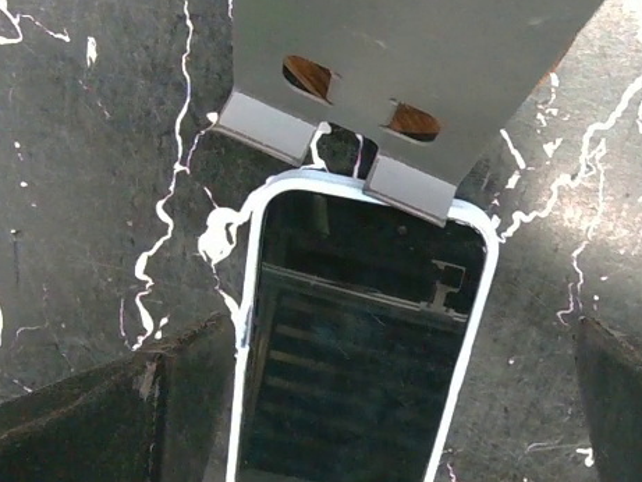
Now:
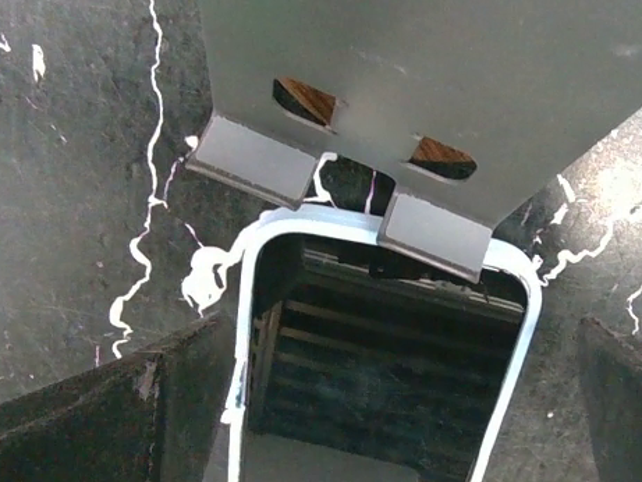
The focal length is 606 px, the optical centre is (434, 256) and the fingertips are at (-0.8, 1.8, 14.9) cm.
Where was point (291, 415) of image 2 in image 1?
[289, 353]
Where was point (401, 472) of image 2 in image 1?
[382, 414]
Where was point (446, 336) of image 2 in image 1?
[418, 286]
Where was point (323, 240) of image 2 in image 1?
[318, 196]
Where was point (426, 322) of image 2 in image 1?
[402, 274]
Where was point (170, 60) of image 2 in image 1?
[198, 50]
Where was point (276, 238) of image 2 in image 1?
[280, 195]
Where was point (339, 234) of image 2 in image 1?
[331, 191]
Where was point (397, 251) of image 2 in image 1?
[379, 201]
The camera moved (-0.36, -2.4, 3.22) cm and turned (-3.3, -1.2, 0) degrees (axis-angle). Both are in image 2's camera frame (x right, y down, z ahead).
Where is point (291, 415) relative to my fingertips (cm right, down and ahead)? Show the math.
Match in image 1: (289, 353)
Lens distortion: small
Corrected for the turn = (289, 353) rotated by (3.3, 1.2, 0) degrees = (303, 317)
Shift in y = 317 − 415 = -98 px
Pixels from centre = 317 − 256 = 61 px
Depth = (focal length × move down − pixels from centre × move ahead) ÷ shift = (606 × (-2.4) − 61 × 3.22) ÷ (-98) = (-1454.4 − 196.42) ÷ (-98) = -1650.82 ÷ (-98) = 16.8 cm
Right of the camera = (x − centre x) × depth ÷ focal length = (291 − 434) × 16.8 ÷ 606 = -4.0 cm
Down from the camera = (y − centre y) × depth ÷ focal length = (415 − 256) × 16.8 ÷ 606 = 4.4 cm
From the fingertips = (right, down, depth) − fingertips = (-4.0, 4.4, 16.8) − (-0.8, 1.8, 14.9) = (-3.2, 2.6, 1.9) cm
Between the fingers? no
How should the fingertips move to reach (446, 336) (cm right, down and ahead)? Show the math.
Match in image 1: (418, 286)
Lens distortion: small
Corrected for the turn = (418, 286) rotated by (3.3, 1.2, 0) degrees = (431, 251)
Shift in y = 251 − 336 = -85 px
Pixels from centre = 251 − 256 = -5 px
Depth = (focal length × move down − pixels from centre × move ahead) ÷ shift = (606 × (-2.4) − (-5) × 3.22) ÷ (-85) = (-1454.4 − (-16.1)) ÷ (-85) = -1438.3 ÷ (-85) = 16.9 cm
Right of the camera = (x − centre x) × depth ÷ focal length = (446 − 434) × 16.9 ÷ 606 = 0.3 cm
Down from the camera = (y − centre y) × depth ÷ focal length = (336 − 256) × 16.9 ÷ 606 = 2.2 cm
From the fingertips = (right, down, depth) − fingertips = (0.3, 2.2, 16.9) − (-0.8, 1.8, 14.9) = (1.1, 0.4, 2.0) cm
Between the fingers? maybe
